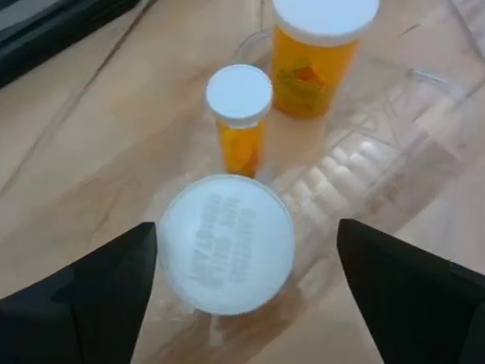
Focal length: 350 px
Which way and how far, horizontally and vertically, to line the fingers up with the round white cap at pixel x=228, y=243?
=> Left by 0.5 cm, down by 0.5 cm.
